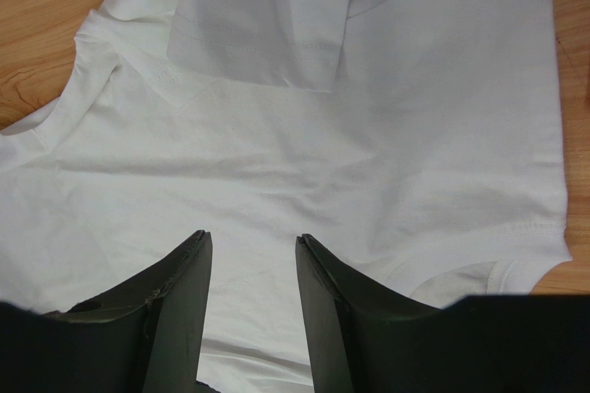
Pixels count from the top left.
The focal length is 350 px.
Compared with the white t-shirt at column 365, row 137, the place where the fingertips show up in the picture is lower.
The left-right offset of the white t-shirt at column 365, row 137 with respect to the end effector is 6.2 centimeters right.
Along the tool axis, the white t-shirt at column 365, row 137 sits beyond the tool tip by 6.5 centimeters.
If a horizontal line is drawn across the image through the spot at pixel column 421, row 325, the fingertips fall above it.
